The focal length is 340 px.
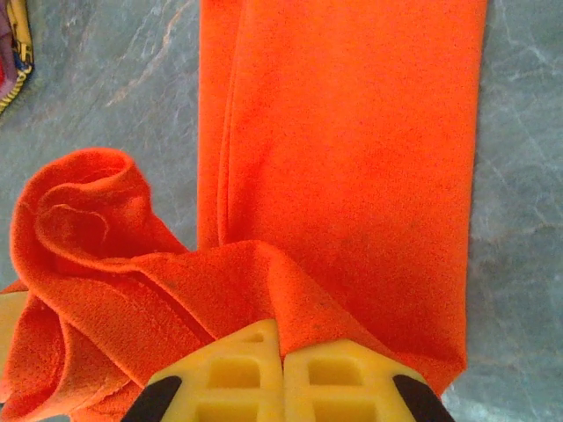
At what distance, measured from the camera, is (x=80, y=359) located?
111 mm

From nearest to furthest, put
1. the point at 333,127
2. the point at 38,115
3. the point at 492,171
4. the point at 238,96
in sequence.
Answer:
the point at 492,171 < the point at 333,127 < the point at 238,96 < the point at 38,115

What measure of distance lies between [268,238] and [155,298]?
0.092 m

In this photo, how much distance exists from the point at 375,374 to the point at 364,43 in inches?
6.12

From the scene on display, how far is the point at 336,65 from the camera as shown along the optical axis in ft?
0.584

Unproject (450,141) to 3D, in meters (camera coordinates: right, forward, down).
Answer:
(0.074, 0.152, -0.030)

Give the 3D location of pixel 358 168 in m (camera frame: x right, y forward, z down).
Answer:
(0.037, 0.172, -0.020)

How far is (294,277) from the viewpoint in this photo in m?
0.102

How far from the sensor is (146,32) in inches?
11.18

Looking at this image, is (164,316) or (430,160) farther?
(430,160)

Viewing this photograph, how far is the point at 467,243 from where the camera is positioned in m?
0.150

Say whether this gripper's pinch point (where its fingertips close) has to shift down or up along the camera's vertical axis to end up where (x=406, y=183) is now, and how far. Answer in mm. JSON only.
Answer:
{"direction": "up", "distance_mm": 47}

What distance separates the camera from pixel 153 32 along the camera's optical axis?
27.8 cm

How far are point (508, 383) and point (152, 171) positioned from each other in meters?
0.269

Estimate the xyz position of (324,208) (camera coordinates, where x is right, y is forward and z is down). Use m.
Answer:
(0.021, 0.183, 0.000)

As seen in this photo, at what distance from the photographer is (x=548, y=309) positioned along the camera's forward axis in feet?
0.449

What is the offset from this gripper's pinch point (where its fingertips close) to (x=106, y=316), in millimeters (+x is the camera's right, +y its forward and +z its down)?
(-57, 14, -1)

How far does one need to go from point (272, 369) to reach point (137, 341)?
6.2 centimetres

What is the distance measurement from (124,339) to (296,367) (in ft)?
0.220

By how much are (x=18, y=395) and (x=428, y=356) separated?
160 millimetres

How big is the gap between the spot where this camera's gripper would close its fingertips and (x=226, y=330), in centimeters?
2.5

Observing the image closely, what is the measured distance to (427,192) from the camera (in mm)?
156

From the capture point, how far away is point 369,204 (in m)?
0.170

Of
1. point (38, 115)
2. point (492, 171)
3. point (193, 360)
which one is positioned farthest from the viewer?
point (38, 115)

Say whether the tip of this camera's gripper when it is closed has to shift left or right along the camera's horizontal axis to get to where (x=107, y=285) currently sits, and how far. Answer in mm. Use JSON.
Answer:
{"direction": "left", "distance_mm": 59}

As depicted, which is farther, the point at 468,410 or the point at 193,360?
the point at 468,410

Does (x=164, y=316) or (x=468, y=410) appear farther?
(x=468, y=410)
